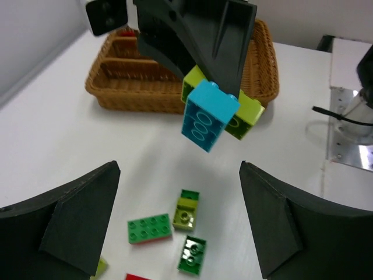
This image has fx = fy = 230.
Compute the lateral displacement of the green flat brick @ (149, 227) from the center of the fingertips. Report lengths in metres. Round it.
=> left 0.05 m
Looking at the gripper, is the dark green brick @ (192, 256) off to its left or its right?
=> right
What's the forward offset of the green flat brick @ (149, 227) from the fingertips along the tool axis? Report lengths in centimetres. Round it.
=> 4 cm
